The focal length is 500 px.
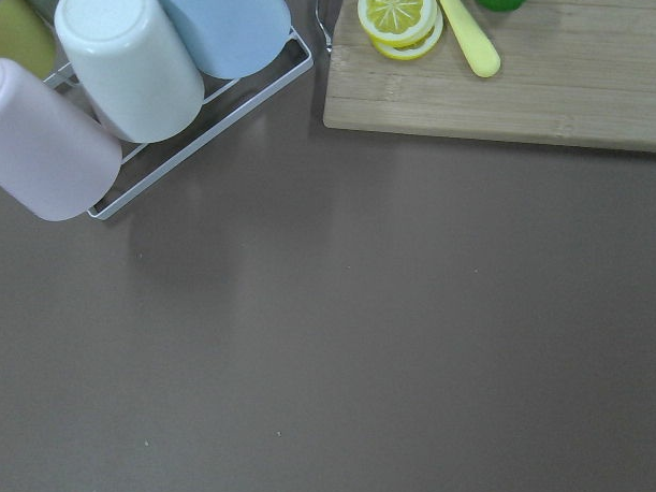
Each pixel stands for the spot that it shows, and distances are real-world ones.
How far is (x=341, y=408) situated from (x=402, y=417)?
47mm

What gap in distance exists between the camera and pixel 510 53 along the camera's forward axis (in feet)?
1.30

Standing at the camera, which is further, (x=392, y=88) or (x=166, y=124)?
(x=392, y=88)

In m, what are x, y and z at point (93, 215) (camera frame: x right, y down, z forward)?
(-0.196, -0.026, 0.418)

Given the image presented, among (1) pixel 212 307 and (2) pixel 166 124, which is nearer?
(2) pixel 166 124

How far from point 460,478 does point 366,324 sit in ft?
0.44

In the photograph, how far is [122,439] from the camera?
40.1 centimetres

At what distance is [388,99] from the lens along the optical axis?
0.40 meters

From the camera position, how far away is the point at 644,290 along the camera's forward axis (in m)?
0.38

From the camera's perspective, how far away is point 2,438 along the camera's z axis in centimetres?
41.0

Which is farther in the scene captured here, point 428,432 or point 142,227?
point 142,227

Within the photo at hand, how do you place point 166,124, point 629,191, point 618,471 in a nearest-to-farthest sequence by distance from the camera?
point 166,124 < point 618,471 < point 629,191

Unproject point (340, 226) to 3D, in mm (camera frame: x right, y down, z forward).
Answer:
(10, -16, 405)

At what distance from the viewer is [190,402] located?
400 mm

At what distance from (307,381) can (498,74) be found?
0.933 ft

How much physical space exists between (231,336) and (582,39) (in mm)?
363

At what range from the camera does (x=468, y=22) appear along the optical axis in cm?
39.2

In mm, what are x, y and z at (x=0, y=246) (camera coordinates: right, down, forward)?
(-285, 0, 431)

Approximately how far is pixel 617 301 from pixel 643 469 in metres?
0.12

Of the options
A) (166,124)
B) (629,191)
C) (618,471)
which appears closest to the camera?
(166,124)

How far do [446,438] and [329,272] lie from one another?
155 mm

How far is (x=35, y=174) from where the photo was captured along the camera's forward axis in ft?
0.97

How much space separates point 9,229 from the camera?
0.43m
